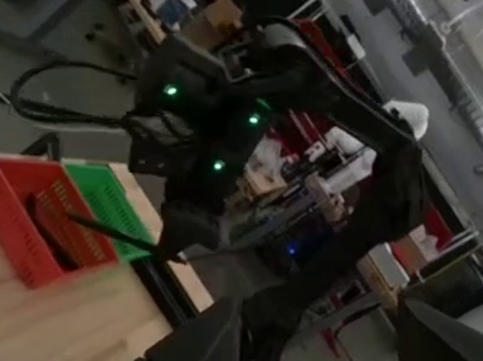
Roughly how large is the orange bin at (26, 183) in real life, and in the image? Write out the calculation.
Actual span ≈ 15.4 cm
Edge pixels: (5, 161), (74, 275)
Apparent span = √((74 - 5)² + (275 - 161)²) = 133 px
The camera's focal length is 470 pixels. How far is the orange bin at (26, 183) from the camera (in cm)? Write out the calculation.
Distance from the camera = focal length × actual span / apparent span = 470 × 15.4 / 133 = 54.4 cm
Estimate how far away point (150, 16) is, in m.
2.222
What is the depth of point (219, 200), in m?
0.496
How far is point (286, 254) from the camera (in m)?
3.266
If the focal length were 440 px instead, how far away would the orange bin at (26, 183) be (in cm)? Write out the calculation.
Distance from the camera = focal length × actual span / apparent span = 440 × 15.4 / 133 = 50.9 cm
